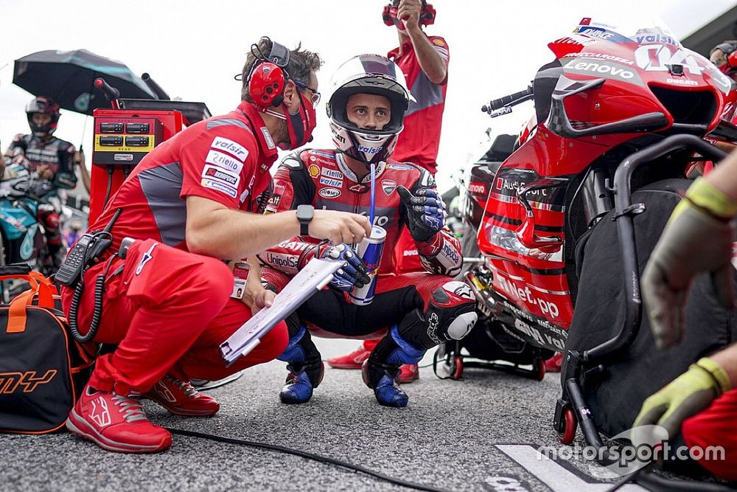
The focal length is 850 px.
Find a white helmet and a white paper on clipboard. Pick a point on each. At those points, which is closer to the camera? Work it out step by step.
White helmet: pixel (367, 83), depth ≈ 249.5 cm
White paper on clipboard: pixel (280, 307), depth ≈ 179.3 cm
Depths: 179.3 < 249.5
Closer to the camera: white paper on clipboard
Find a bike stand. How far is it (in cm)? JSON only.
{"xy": [632, 318], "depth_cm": 165.6}
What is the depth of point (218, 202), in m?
1.84
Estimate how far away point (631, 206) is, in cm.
170.8
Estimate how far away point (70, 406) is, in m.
1.86
